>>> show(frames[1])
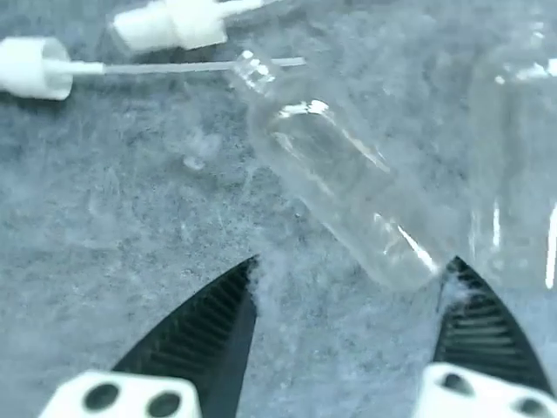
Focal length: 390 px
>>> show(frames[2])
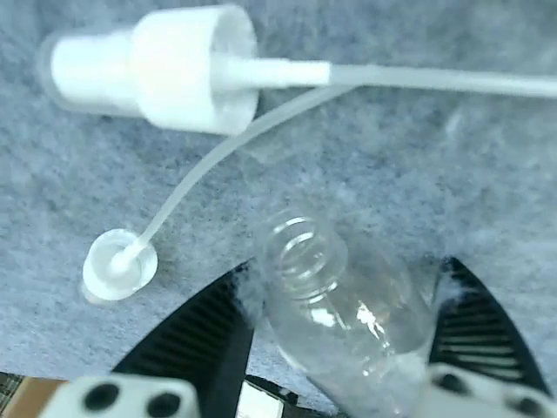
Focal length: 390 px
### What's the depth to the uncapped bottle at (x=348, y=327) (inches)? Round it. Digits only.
4

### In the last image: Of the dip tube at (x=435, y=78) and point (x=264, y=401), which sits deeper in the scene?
point (x=264, y=401)

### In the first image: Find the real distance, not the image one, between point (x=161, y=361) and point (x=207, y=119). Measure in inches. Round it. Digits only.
4

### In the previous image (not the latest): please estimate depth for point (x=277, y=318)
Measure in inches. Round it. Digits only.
8

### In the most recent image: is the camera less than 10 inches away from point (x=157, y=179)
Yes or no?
yes

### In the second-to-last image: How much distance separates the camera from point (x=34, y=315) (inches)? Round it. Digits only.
7

